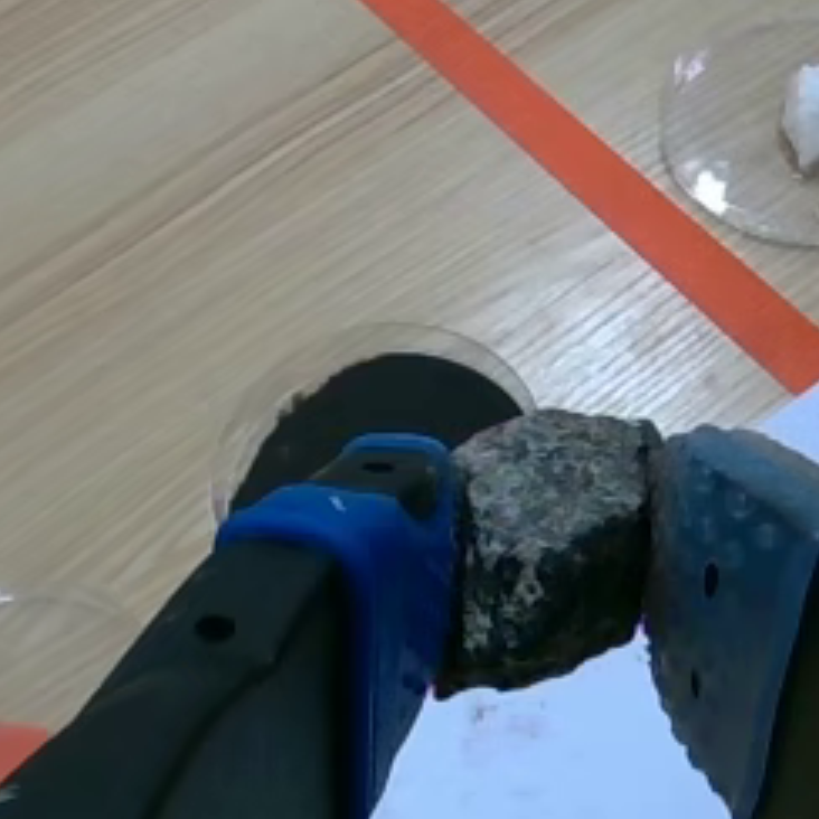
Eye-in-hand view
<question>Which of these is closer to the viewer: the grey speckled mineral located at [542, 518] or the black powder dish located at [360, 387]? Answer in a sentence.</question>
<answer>The grey speckled mineral is nearer the lens.</answer>
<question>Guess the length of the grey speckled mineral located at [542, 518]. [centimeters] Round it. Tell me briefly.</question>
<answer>3 centimeters or so.</answer>
